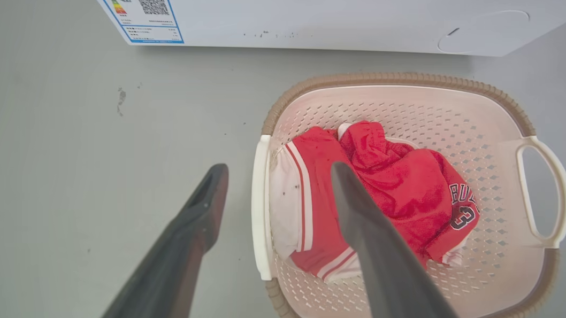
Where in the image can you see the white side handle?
(258,204)

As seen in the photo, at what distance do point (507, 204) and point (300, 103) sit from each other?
269mm

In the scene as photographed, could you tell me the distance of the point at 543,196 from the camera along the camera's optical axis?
1.340 ft

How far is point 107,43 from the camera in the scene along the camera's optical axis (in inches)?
15.64

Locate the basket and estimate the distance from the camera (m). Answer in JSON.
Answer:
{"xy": [400, 79], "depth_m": 0.265}

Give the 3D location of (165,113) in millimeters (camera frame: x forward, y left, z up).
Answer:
(389, 175, 68)

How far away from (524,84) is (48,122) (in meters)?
0.825

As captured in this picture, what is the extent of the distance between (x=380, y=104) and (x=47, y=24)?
1.694ft

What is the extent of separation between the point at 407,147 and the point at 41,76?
0.549 metres

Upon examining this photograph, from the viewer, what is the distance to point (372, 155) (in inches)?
13.15

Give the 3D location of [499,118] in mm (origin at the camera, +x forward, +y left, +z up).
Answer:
(295, -253, 48)

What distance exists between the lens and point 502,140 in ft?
0.985

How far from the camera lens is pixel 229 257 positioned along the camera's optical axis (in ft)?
1.189

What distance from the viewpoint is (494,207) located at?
0.309 metres

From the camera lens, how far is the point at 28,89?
37.5 centimetres

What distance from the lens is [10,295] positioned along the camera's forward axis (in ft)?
1.065
